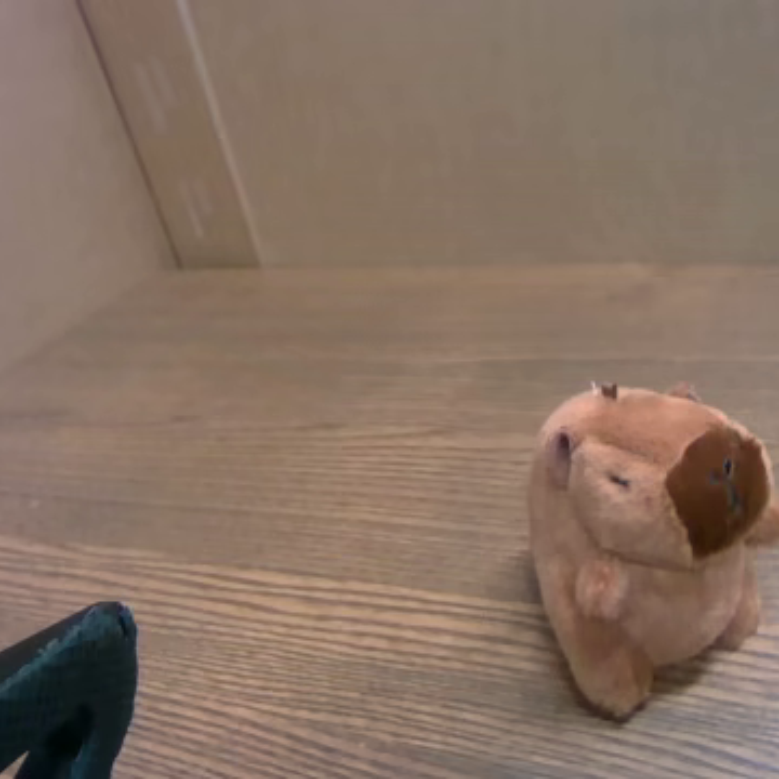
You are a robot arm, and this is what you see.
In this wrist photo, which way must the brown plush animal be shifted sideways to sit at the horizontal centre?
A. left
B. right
A
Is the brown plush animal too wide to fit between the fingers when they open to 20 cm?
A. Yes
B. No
B
